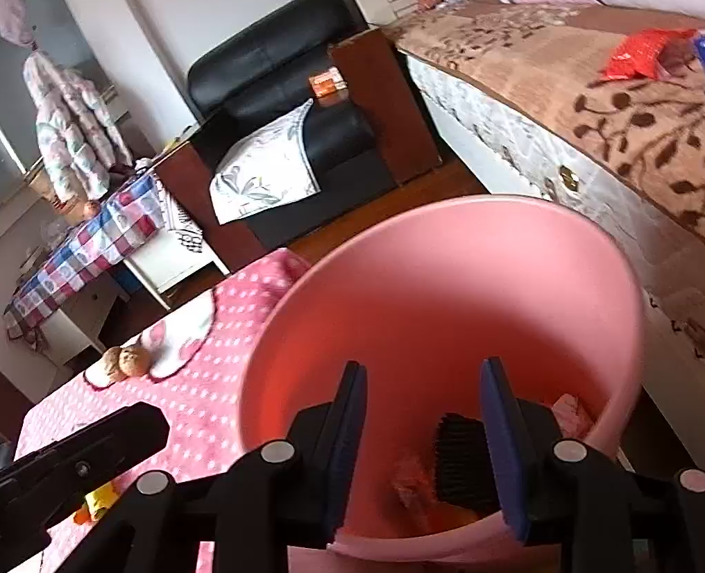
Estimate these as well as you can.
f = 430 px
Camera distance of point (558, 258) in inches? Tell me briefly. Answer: The estimated depth of point (558, 258) from the camera is 9.3 inches.
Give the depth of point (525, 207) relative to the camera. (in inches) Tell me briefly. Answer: The camera sees point (525, 207) at a depth of 9.4 inches.
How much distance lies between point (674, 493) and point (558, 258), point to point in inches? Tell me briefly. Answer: From point (674, 493) to point (558, 258) it is 7.7 inches.
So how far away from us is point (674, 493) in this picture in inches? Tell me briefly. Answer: Point (674, 493) has a depth from the camera of 2.3 inches.
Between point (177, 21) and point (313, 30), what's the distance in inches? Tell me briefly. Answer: Measured point to point, point (177, 21) and point (313, 30) are 28.7 inches apart.
